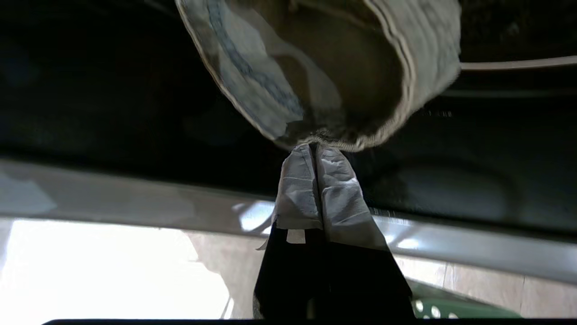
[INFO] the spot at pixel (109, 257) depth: 44.8 cm.
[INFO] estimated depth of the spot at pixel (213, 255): 50.9 cm.
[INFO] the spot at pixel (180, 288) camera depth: 48.4 cm.
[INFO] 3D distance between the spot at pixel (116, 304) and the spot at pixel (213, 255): 16.0 cm.
